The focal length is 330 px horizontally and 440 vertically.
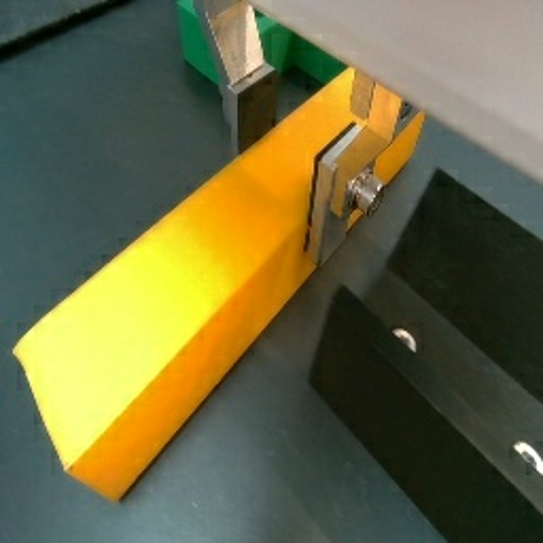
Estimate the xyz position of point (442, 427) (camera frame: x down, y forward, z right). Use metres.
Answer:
(0.031, 0.088, 0.048)

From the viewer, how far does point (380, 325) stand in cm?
9.7

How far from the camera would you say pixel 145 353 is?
0.097m

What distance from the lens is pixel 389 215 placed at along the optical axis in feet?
0.600

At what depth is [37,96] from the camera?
220mm

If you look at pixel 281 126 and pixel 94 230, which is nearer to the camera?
pixel 281 126

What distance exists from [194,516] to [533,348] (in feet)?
0.456

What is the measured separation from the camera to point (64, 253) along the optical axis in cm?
16.4

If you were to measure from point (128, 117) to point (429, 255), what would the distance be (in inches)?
7.40

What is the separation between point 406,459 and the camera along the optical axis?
4.31 inches

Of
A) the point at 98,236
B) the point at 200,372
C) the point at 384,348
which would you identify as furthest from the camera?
the point at 98,236

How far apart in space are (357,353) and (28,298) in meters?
0.147

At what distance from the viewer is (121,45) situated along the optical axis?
9.92 inches

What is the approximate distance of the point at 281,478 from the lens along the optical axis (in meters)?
0.122

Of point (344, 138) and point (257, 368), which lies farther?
point (257, 368)

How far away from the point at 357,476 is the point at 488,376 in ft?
0.210

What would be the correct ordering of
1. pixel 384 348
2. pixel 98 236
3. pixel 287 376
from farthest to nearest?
pixel 98 236 → pixel 287 376 → pixel 384 348

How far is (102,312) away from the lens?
0.102 meters

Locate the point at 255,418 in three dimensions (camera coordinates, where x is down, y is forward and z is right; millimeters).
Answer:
(43, 132, -4)

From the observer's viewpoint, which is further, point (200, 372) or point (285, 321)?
point (285, 321)

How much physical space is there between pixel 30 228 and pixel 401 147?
196 mm

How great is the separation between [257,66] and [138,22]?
0.192 m

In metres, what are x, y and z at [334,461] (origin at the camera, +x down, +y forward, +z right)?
(0.053, 0.126, 0.026)
